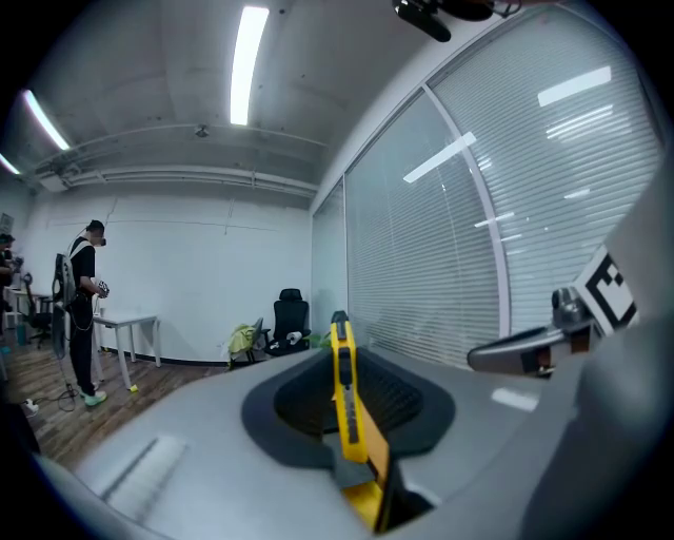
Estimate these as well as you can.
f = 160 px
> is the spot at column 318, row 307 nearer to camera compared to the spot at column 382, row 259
no
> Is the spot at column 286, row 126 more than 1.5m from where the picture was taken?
yes
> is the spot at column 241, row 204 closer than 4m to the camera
yes
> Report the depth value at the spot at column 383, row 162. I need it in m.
As far as I can tell, the spot at column 383, row 162 is 1.03m from the camera.
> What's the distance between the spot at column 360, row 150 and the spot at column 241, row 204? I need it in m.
Going straight from the spot at column 360, row 150 to the spot at column 241, row 204 covers 2.12m.
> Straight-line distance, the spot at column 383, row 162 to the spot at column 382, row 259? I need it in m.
The Euclidean distance from the spot at column 383, row 162 to the spot at column 382, row 259 measures 0.73m.
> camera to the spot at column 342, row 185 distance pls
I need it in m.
The spot at column 342, row 185 has a depth from the camera of 1.63m.
